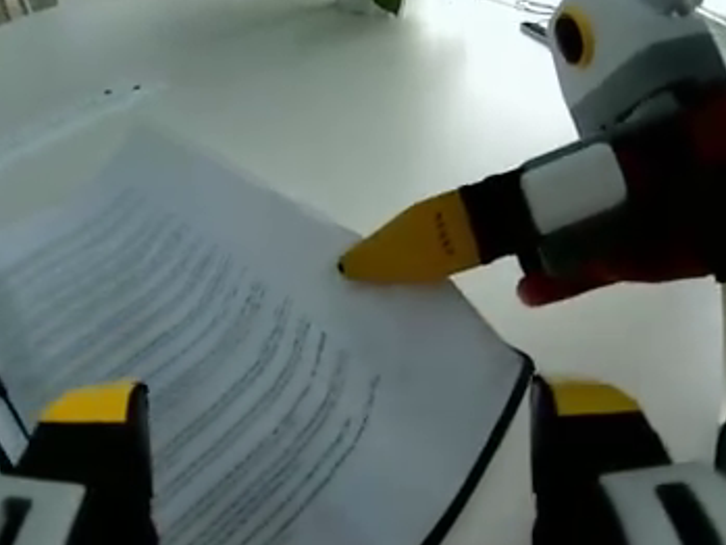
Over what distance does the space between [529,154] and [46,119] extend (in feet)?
1.59

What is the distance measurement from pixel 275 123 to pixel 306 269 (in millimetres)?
185

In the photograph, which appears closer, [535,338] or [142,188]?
[535,338]

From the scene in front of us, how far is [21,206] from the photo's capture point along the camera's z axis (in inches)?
10.16

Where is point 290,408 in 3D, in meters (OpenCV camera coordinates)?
(-0.032, 0.063, 0.192)

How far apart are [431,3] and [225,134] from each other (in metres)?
0.68

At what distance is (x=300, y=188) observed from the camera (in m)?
0.31

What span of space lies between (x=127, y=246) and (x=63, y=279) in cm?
4.7

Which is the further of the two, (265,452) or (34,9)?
(34,9)

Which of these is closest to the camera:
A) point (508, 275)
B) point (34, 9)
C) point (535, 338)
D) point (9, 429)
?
point (9, 429)

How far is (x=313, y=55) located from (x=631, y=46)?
455 mm

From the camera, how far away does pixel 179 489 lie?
0.16 meters

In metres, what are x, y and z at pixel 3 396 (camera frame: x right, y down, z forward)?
(-0.177, 0.075, 0.161)

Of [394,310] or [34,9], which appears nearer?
[394,310]

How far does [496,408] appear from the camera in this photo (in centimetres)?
19.9

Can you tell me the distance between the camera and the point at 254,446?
0.18 metres

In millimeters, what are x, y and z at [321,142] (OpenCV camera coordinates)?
(-35, -110, 360)

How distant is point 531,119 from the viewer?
0.44m

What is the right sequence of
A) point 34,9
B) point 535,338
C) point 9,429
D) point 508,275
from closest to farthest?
point 9,429 → point 535,338 → point 508,275 → point 34,9

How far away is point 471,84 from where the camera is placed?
49.1cm

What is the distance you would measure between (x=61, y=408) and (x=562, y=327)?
25.8 centimetres

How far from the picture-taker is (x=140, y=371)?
0.626 ft

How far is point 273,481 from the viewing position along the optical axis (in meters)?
0.17
